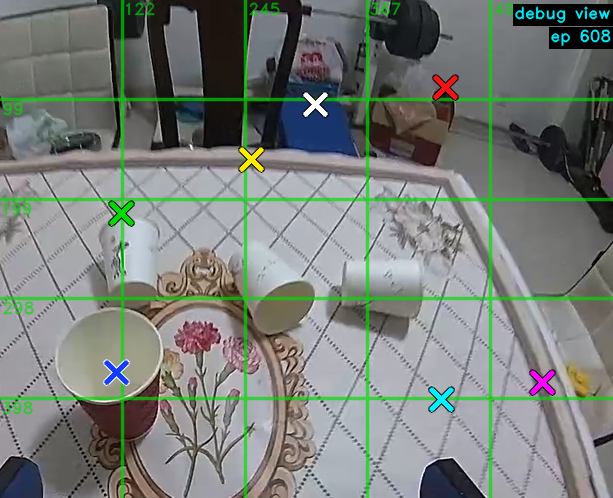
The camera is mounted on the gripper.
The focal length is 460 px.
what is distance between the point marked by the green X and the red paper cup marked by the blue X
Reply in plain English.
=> roughly 13 in
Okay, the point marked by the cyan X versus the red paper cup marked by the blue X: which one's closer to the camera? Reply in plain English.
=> The red paper cup marked by the blue X.
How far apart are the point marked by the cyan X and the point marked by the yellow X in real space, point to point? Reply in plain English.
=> 18 in
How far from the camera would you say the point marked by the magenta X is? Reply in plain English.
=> Maybe 20 in.
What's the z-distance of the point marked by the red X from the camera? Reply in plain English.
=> Estimated at 102 in.
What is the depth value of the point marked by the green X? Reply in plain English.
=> Its depth is about 24 in.
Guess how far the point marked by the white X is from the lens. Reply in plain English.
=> Close to 78 in.
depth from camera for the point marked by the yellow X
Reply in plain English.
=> That's 29 in.
